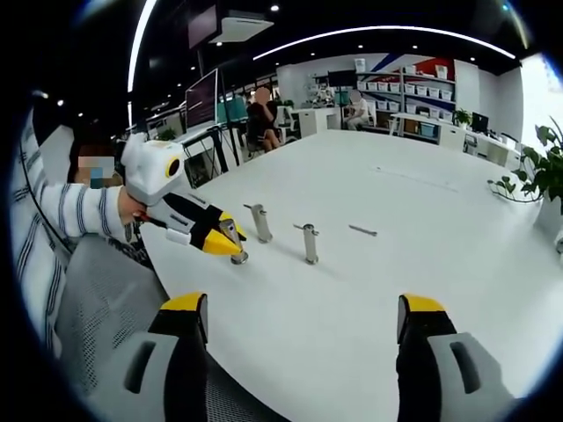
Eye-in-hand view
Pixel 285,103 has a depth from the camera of 3.82 meters.
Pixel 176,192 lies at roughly 0.22 meters from the camera.
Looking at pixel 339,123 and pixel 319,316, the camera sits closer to pixel 319,316.
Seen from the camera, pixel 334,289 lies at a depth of 0.22 meters.
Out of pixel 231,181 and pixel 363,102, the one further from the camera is pixel 363,102.
